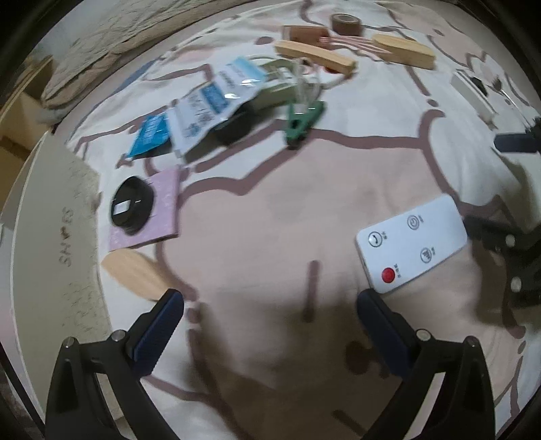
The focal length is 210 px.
[INFO] the green clip near (301, 122) distance from lens: 0.133 metres
[INFO] nearer of the white remote control near (413, 242) and the surface at (261, 155): the white remote control near (413, 242)
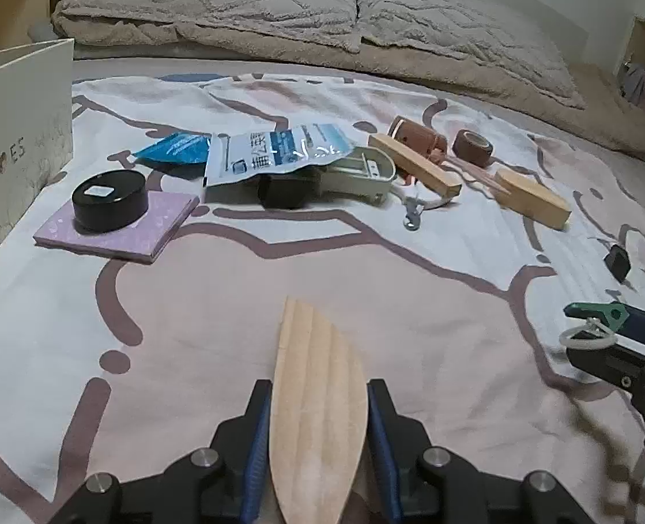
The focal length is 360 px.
[INFO] the black round tin near (110, 201) distance from lens: 0.172 metres
[INFO] nearer of the patterned bedspread near (206, 345) and the surface at (161, 68): the patterned bedspread near (206, 345)
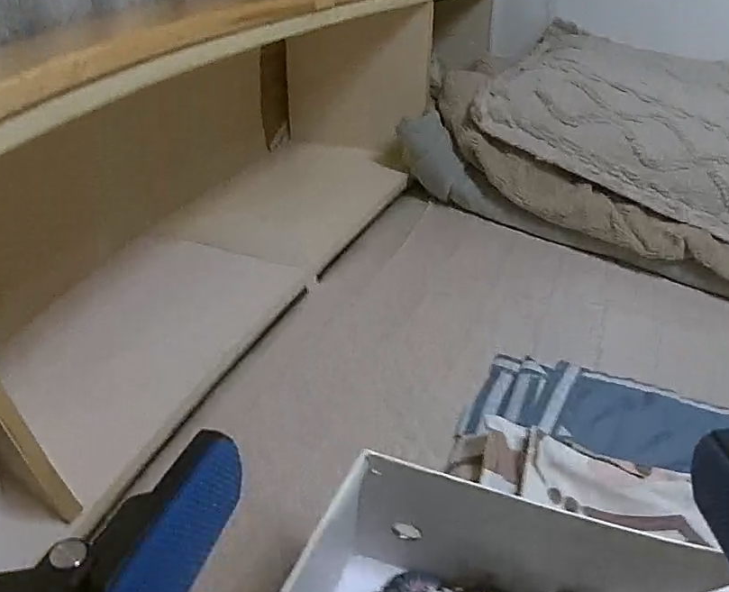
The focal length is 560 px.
[INFO] the white storage box near (468, 515) distance from lens: 0.290 metres
[INFO] nearer of the surface at (391, 49) and the surface at (175, 426): the surface at (175, 426)
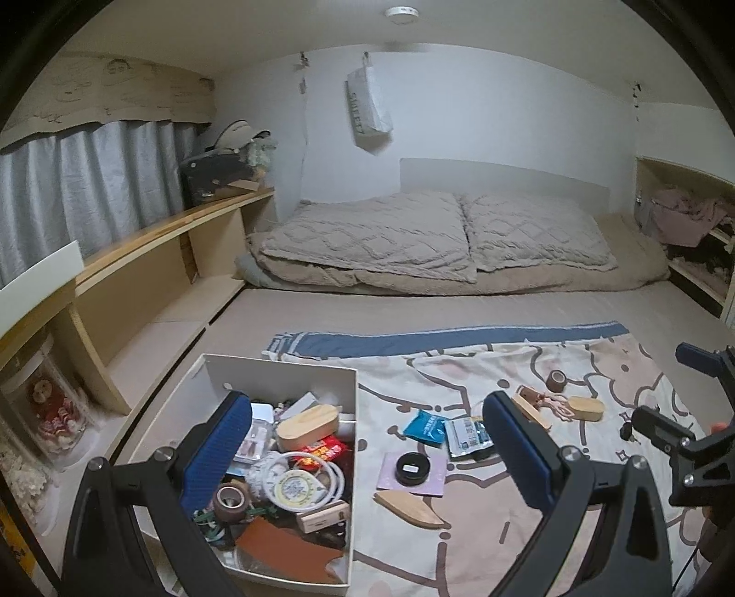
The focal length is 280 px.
[INFO] the surface at (325, 552) distance from lens: 0.201 metres
[INFO] nearer of the surface at (234, 409) and the surface at (579, 375): the surface at (234, 409)
